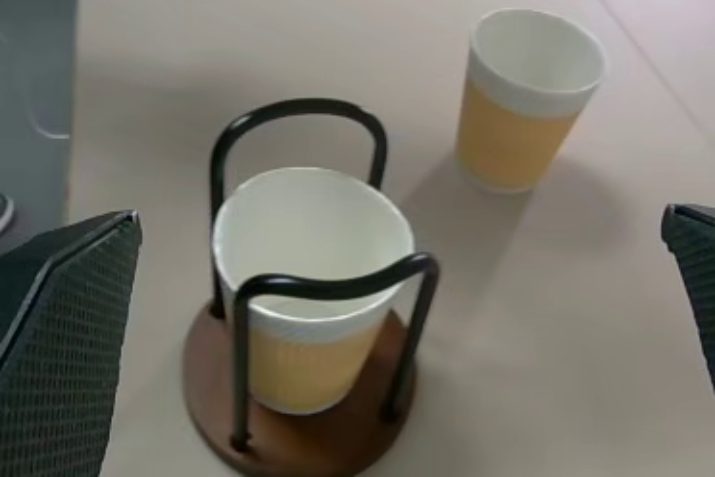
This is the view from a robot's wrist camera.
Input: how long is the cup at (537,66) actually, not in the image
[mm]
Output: About 99 millimeters, I think.
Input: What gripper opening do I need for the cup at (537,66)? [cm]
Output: Probably around 6.0 centimeters.
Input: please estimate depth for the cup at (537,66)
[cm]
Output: That's 42.7 centimeters.
